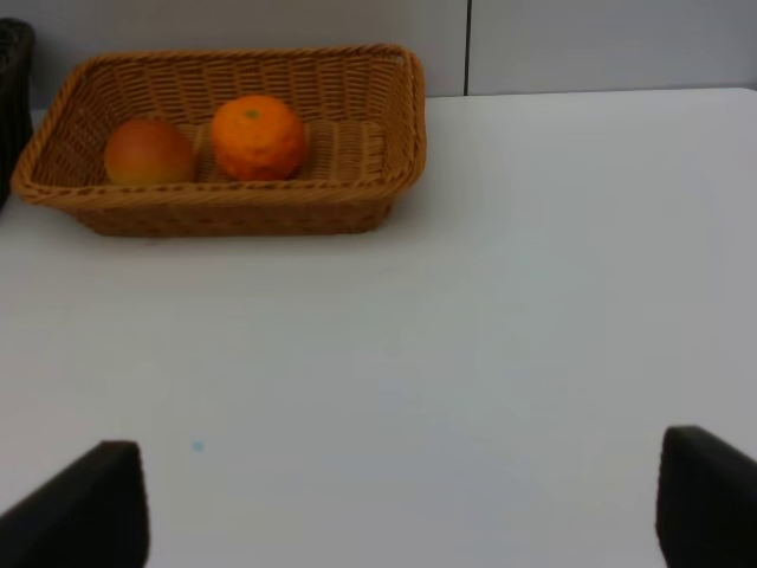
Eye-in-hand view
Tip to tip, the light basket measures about 305 mm.
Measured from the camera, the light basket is 534 mm away.
